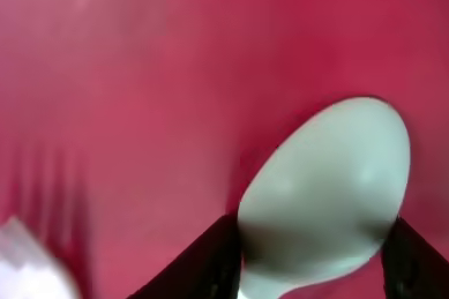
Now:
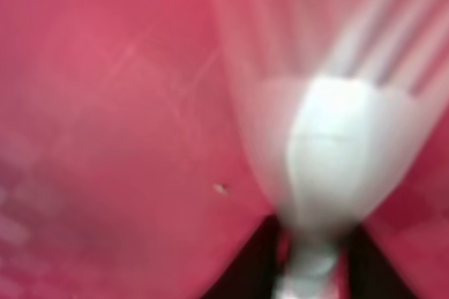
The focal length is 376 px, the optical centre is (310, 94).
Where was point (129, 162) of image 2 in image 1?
out of view
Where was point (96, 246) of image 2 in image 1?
out of view
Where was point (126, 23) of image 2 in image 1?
out of view
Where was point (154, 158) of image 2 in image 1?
out of view
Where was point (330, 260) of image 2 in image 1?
out of view
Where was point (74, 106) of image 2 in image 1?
out of view
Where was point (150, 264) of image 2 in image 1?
out of view
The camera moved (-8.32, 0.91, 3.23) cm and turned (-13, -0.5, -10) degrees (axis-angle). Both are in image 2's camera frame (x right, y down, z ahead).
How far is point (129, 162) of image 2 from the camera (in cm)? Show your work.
In image 1: out of view, so can't triangulate
Depth ~ 9.4 cm
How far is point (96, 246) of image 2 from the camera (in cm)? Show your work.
In image 1: out of view, so can't triangulate
Depth ~ 11.6 cm
